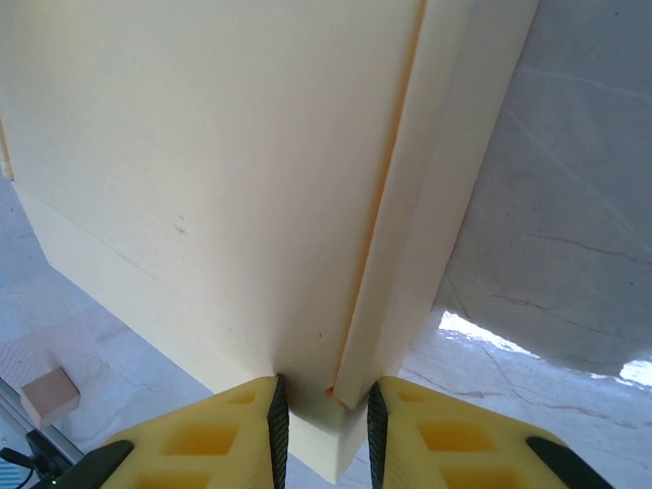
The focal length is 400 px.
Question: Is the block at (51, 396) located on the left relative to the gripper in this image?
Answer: Yep

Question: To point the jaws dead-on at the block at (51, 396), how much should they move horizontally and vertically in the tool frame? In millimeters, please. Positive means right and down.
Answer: [-216, 173]

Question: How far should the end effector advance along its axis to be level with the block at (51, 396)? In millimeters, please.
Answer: 160

